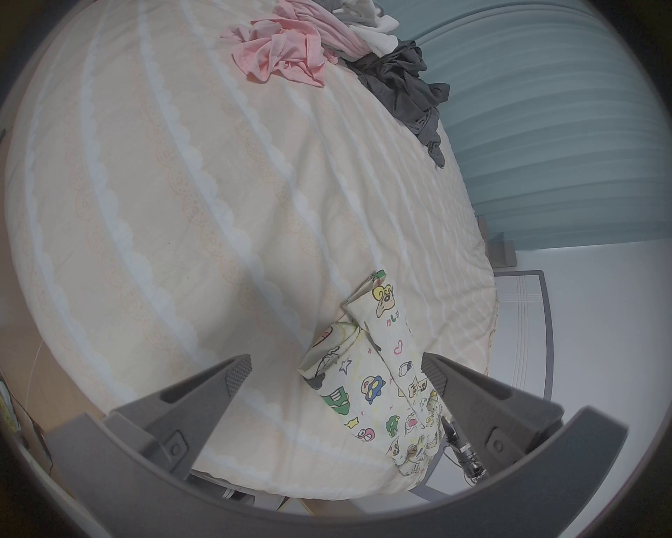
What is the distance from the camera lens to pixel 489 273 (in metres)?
0.71

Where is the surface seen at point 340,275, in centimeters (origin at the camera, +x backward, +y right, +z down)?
(-21.0, 0.6, 0.7)

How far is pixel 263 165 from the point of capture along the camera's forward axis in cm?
15.5

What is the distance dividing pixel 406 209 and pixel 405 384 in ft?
1.02

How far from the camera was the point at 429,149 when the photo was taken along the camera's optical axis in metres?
0.48

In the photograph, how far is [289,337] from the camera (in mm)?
163

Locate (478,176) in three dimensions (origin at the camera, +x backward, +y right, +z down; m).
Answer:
(-1.012, 1.046, -0.674)

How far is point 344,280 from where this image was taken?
0.702 feet

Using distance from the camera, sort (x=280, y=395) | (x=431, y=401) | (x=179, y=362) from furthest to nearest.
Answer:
(x=431, y=401) → (x=280, y=395) → (x=179, y=362)

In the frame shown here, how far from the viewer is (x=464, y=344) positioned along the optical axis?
496 millimetres

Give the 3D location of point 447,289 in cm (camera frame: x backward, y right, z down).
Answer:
(-45.3, 31.3, 5.7)

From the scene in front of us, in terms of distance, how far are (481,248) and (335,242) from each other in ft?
3.61

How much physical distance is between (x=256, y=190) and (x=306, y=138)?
0.10m

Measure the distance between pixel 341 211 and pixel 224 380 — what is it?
20.0 centimetres

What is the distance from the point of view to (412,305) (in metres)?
0.32

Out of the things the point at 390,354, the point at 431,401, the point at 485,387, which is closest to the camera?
the point at 485,387

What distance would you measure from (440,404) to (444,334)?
8.74 inches

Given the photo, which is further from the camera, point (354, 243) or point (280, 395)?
point (354, 243)

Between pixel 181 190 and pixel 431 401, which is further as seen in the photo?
pixel 431 401

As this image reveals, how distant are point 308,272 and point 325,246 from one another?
37 millimetres

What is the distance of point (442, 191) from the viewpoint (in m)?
0.52

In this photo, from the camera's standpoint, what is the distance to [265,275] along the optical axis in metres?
0.15

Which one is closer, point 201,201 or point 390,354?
point 201,201
